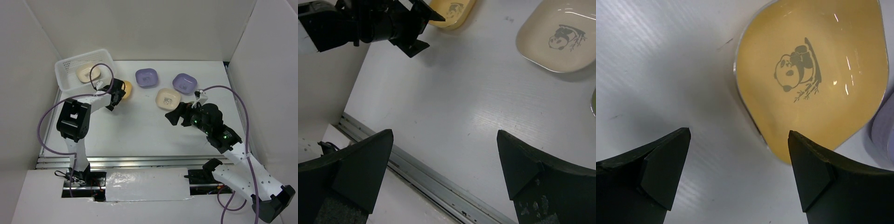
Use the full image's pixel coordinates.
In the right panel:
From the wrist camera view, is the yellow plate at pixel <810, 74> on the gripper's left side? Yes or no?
no
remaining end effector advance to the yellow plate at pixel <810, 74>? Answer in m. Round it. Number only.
0.07
